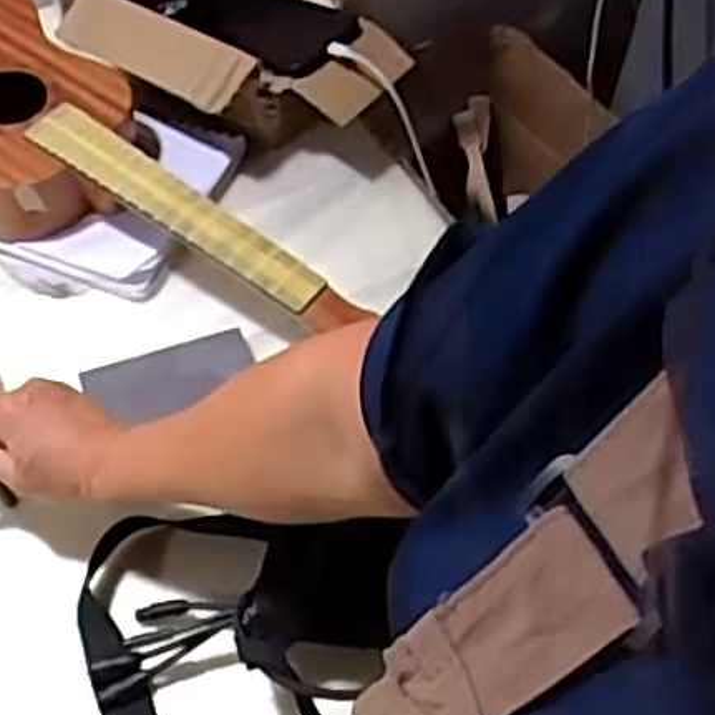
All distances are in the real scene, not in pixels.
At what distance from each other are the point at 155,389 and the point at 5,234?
17.4 cm

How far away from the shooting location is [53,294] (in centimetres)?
77.8

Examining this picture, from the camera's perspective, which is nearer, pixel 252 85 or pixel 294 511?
pixel 294 511

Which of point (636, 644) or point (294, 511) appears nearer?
point (636, 644)

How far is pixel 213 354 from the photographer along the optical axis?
74.3 centimetres

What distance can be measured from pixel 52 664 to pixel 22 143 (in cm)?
37.9

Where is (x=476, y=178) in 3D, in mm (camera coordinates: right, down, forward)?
(117, -176, 1052)

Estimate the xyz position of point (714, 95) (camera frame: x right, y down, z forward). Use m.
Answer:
(0.085, -0.063, 0.260)

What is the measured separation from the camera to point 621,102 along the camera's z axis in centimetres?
97.3

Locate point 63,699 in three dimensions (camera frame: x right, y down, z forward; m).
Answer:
(-0.174, 0.203, 0.611)

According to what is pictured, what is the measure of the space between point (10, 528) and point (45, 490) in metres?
0.087

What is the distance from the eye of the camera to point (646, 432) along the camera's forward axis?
237 mm

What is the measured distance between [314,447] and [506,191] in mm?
660

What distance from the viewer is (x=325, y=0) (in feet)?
2.849

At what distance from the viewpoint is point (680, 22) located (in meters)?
0.830

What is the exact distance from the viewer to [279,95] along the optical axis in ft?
2.696

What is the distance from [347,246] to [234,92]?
14.6 centimetres

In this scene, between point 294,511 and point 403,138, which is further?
point 403,138

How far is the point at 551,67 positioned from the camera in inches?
39.84

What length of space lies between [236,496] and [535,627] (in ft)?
0.908

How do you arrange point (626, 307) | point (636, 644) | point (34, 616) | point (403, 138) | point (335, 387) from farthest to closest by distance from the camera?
point (403, 138)
point (34, 616)
point (335, 387)
point (626, 307)
point (636, 644)

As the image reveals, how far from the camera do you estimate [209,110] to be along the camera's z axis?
2.662 ft

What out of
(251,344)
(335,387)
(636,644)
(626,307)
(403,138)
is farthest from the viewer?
(403,138)
